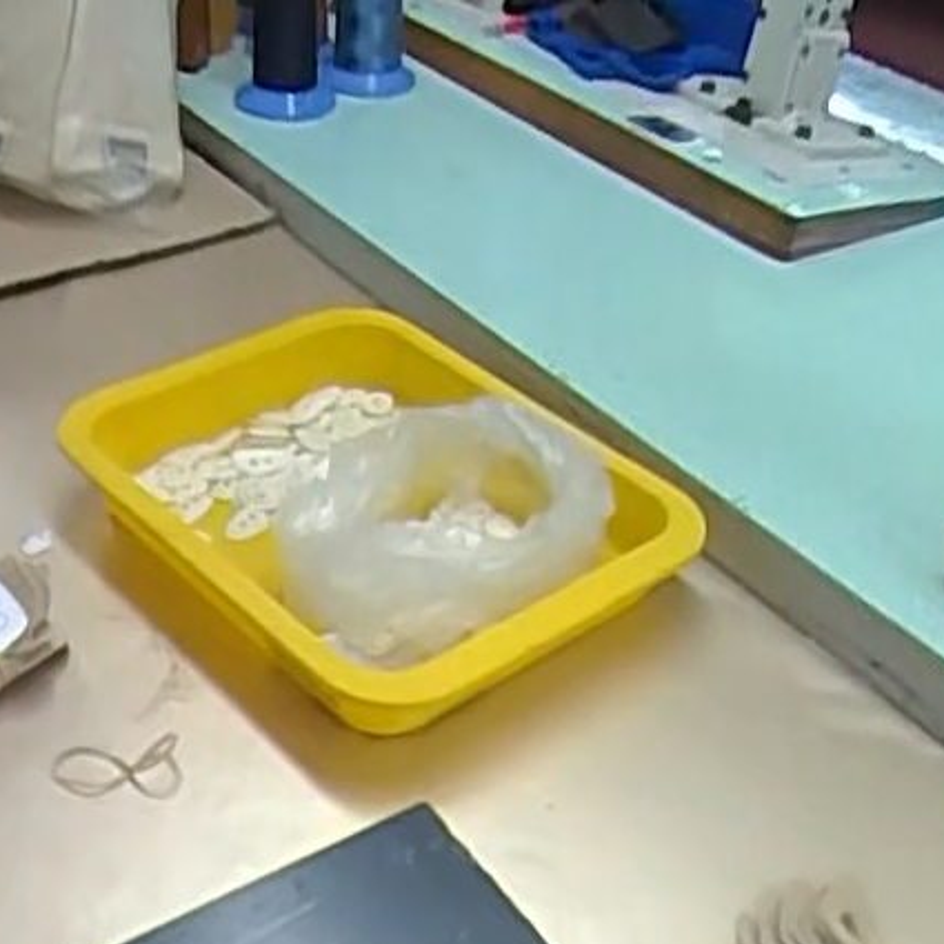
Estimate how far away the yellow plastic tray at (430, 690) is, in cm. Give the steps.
Opposite edges: (57, 426), (702, 544)
Real span ≈ 29.9 cm
Apparent span = √((702 - 57)² + (544 - 426)²) = 656 px
Focal length ≈ 1440 px
Depth = focal length · real span / apparent span = 1440 · 29.9 / 656 = 65.6 cm
